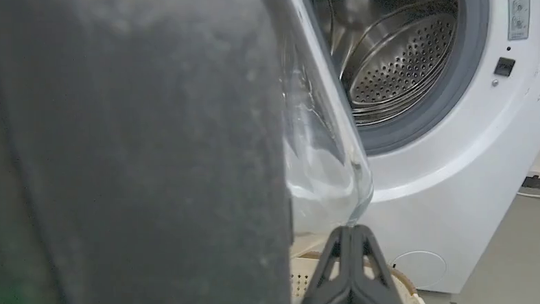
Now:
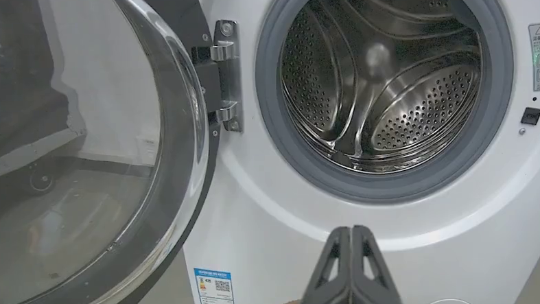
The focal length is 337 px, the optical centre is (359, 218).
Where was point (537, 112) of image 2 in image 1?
[511, 62]
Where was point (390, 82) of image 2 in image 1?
[369, 30]
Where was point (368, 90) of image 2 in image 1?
[346, 38]
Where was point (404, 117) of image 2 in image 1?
[384, 69]
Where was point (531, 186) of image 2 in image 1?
[501, 139]
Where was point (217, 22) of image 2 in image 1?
out of view
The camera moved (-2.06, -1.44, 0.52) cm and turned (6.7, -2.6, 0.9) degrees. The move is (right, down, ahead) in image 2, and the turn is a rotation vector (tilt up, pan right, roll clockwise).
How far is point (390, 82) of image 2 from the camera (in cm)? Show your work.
Same point in image 1: (369, 30)
Lens distortion: small
With the camera's turn undone = (369, 30) rotated by (-6.7, 2.6, -0.9) degrees = (381, 78)
Shift in x = 381 - 390 = -9 px, too small to triangulate
Depth by eye ~ 77.4 cm
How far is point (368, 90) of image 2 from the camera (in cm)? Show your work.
Same point in image 1: (346, 38)
Lens distortion: small
With the camera's turn undone = (346, 38) rotated by (-6.7, 2.6, -0.9) degrees = (359, 86)
Shift in x = 359 - 368 = -9 px, too small to triangulate
Depth by eye ~ 78.9 cm
